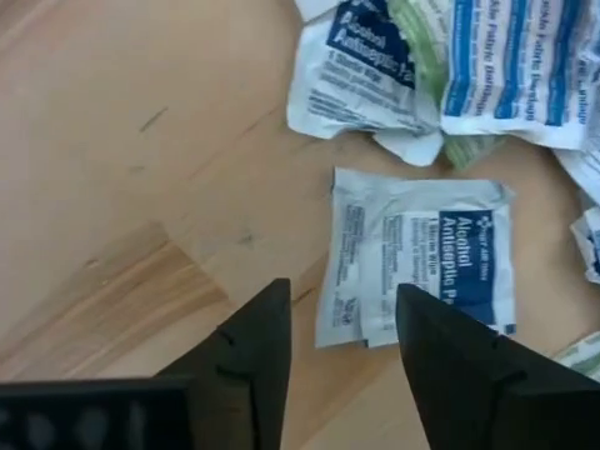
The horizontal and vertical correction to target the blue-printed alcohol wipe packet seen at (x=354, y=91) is one millimetre right and fifty-three millimetres up.
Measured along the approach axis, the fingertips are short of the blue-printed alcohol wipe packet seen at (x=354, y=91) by nineteen millimetres.
